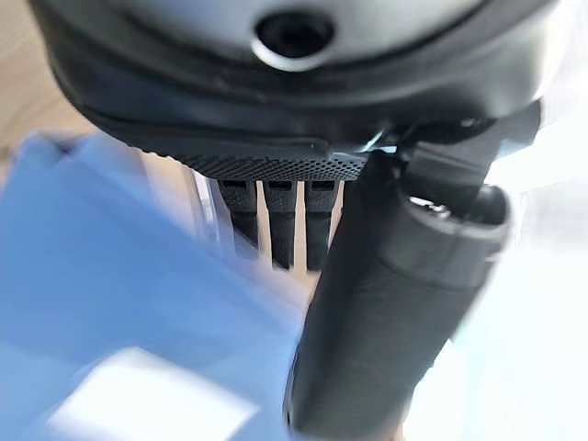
Estimate the camera's range to the spot at (350,405).

It's roughly 80 mm from the lens.

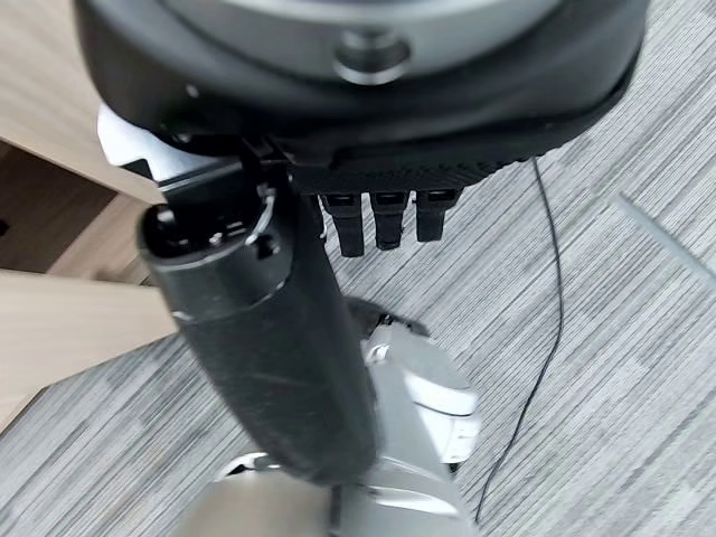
Estimate the camera's range to the spot at (24,47).

It's roughly 259 mm from the lens.

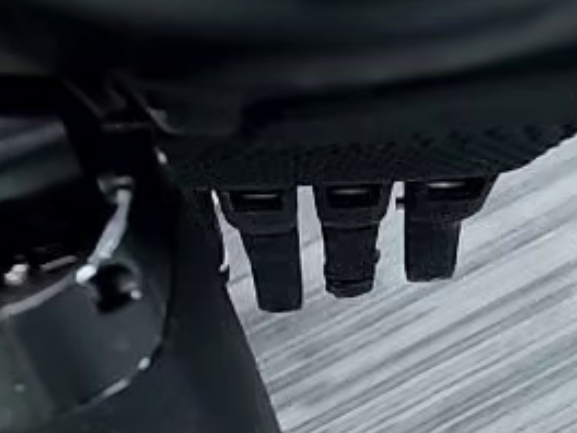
Estimate the camera's range to the spot at (184,171).

It's roughly 62 mm from the lens.

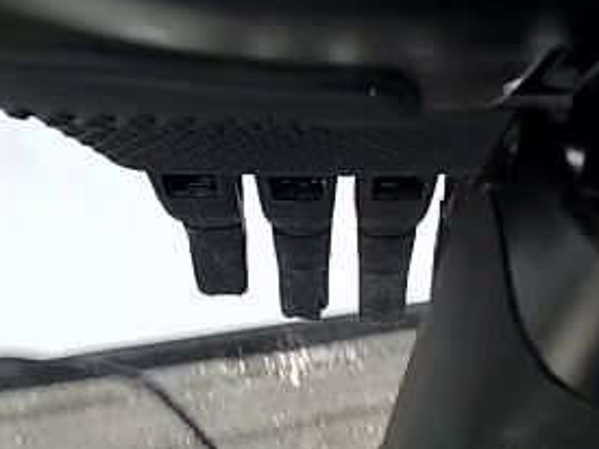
Estimate the camera's range to the spot at (42,77).

It's roughly 61 mm from the lens.

